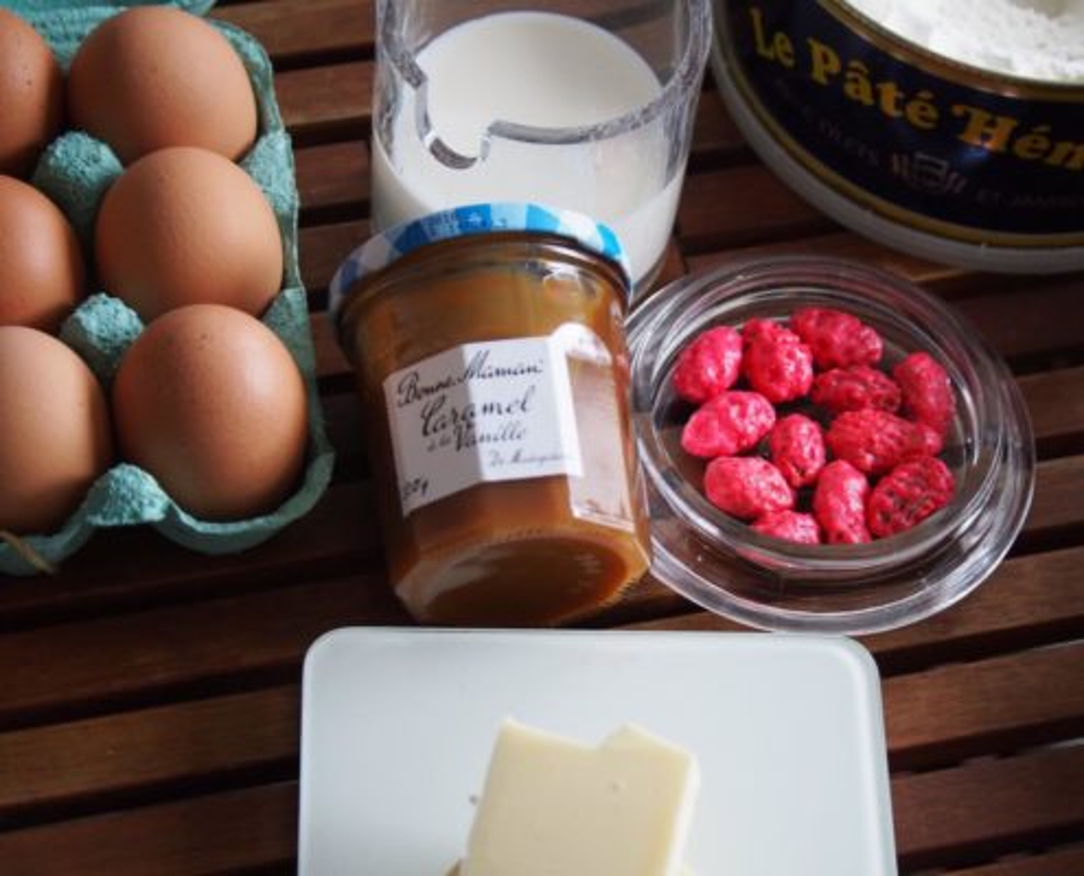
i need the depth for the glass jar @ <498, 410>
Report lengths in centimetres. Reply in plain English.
Estimated at 52.9 cm.
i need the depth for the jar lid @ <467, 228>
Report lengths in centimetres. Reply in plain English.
Estimated at 53.0 cm.
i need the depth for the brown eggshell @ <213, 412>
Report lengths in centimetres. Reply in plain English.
Estimated at 52.5 cm.
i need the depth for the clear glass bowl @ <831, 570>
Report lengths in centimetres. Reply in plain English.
Estimated at 57.0 cm.
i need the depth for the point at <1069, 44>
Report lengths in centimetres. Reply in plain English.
Estimated at 60.1 cm.
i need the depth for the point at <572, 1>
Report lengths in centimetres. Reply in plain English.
Estimated at 62.5 cm.
